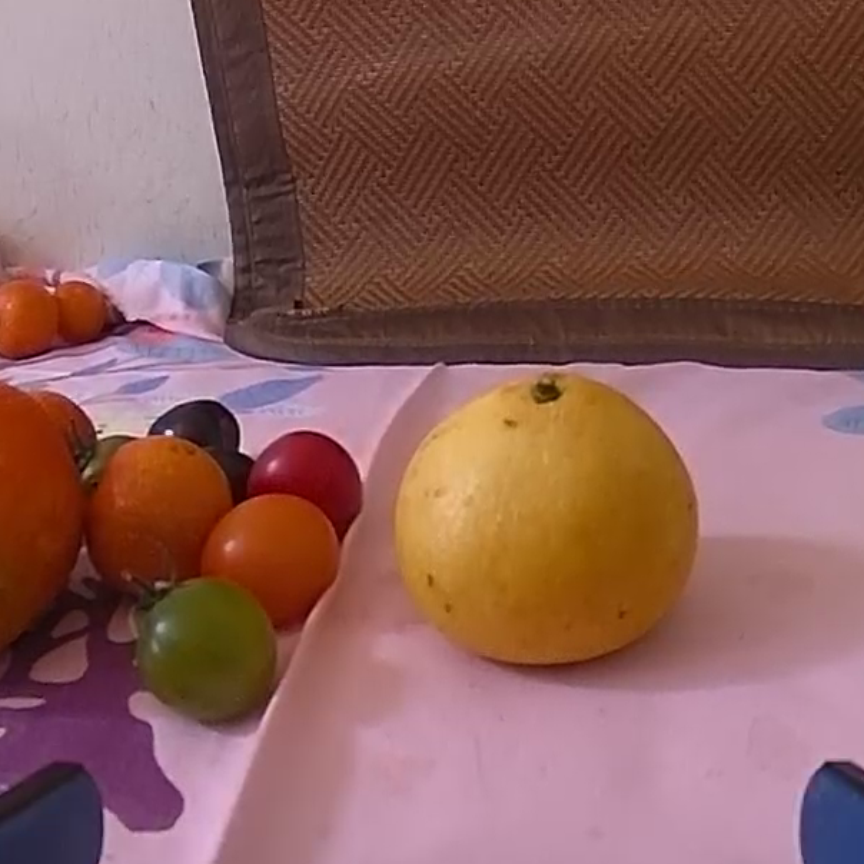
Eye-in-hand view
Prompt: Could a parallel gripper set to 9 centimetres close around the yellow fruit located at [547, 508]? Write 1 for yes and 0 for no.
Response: 1

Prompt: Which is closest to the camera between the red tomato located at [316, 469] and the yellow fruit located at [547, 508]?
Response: The yellow fruit.

